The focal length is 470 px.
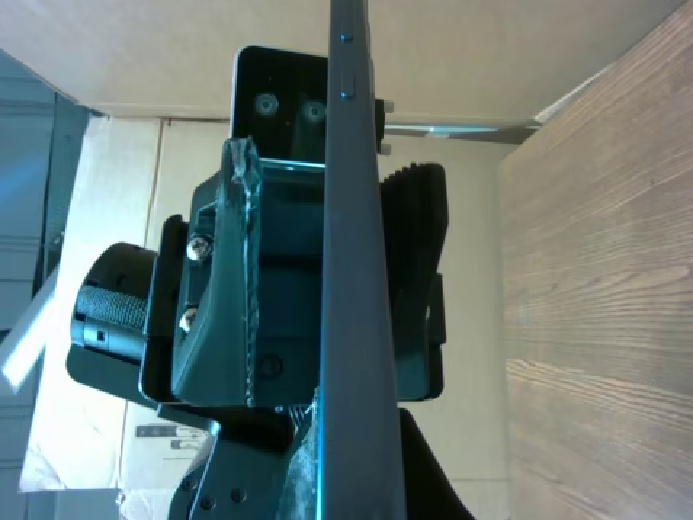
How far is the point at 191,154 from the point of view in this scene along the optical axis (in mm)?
951

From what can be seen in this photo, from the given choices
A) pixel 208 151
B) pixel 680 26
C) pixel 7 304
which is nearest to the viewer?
pixel 680 26

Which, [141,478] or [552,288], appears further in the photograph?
[141,478]

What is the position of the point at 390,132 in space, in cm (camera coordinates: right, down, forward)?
(9.3, -26.6, 98.2)

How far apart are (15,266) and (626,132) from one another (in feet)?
10.180

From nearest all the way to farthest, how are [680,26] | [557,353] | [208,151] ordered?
[680,26] < [557,353] < [208,151]

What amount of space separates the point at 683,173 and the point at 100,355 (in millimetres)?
496

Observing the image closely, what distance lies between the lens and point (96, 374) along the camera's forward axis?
225 millimetres

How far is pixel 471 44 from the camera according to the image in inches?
23.19

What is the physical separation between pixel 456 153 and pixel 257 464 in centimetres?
86.1

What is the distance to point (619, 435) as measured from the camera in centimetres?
52.2

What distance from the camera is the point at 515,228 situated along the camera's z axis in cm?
81.8

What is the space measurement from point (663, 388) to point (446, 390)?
0.460m

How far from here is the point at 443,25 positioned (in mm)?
548

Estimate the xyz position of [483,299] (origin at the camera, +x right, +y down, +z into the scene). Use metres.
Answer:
(0.270, 0.079, 0.913)

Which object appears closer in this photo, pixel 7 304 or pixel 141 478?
pixel 141 478

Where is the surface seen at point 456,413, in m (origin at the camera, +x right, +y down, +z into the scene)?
(0.209, 0.288, 0.875)

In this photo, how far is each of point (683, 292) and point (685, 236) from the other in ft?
0.178

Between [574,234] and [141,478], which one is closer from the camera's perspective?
[574,234]

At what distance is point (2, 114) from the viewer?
9.288 ft

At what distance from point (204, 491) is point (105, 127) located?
3.064 ft

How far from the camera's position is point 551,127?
2.245ft

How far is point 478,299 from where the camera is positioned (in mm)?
913
